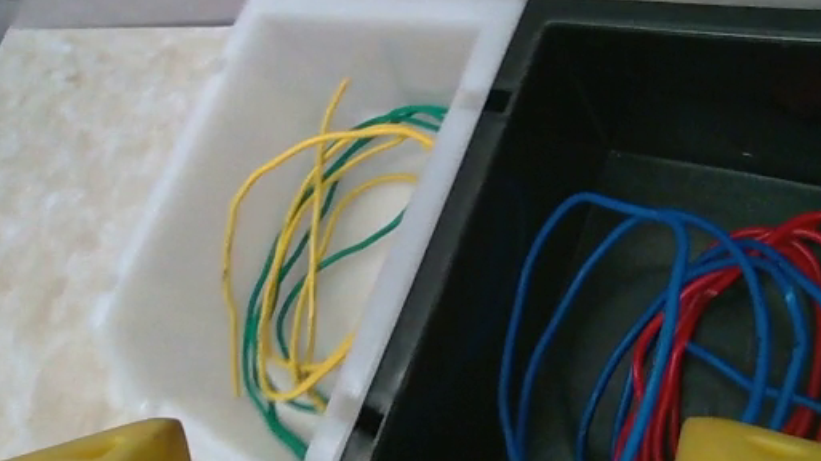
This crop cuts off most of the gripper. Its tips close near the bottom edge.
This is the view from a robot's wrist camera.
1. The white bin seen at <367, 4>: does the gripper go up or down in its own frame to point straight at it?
Move the gripper up.
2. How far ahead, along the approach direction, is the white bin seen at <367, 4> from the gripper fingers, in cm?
The white bin seen at <367, 4>: 15.4 centimeters.
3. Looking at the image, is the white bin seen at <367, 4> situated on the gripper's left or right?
I'm going with left.
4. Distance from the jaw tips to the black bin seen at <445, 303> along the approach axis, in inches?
Looks like 2.6 inches.
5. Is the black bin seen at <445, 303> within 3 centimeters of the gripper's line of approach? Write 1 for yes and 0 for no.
1
